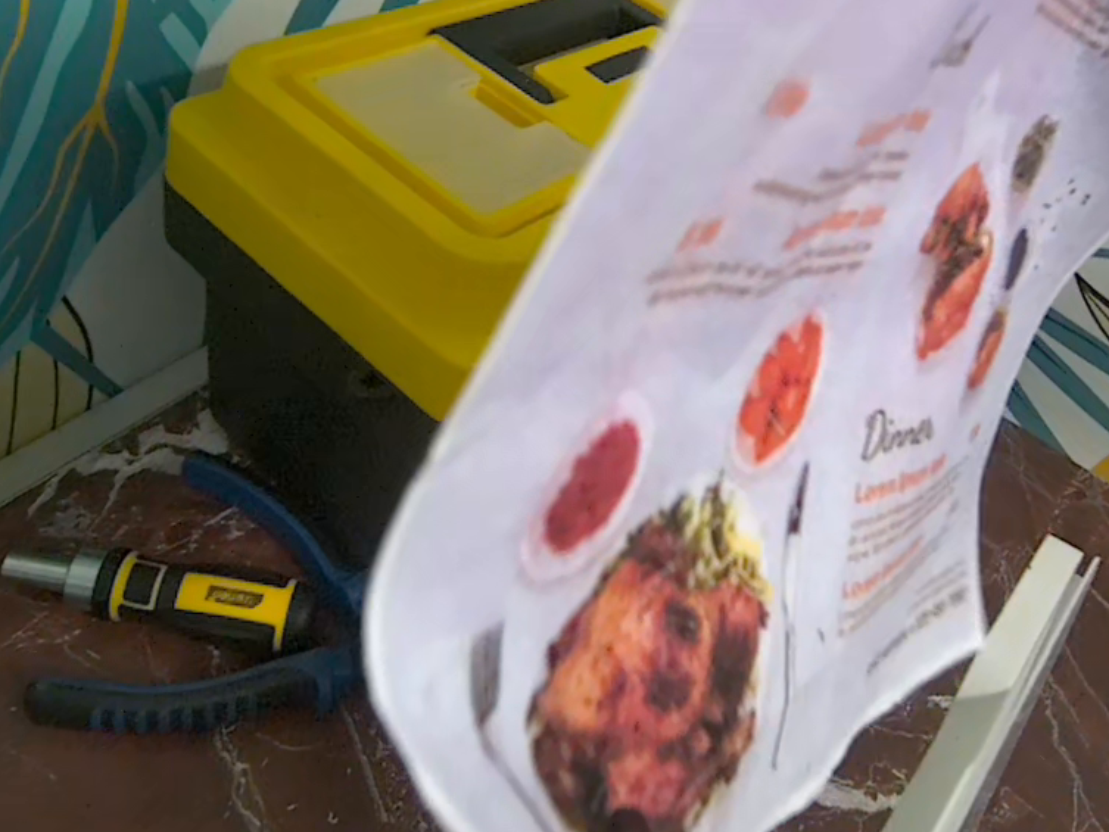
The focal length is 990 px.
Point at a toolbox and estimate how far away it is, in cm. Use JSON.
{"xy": [377, 165], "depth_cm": 34.2}
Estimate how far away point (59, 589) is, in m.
0.38
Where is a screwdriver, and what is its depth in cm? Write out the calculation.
Pixel: (230, 607)
Edges: (4, 569), (311, 622)
Size in the image = √((311 - 4)² + (622 - 569)²) = 312 px
Actual size ≈ 11.8 cm
Depth = focal length × actual size / size in the image = 990 × 11.8 / 312 = 37.4 cm
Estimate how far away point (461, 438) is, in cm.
6.7
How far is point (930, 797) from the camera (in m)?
0.18
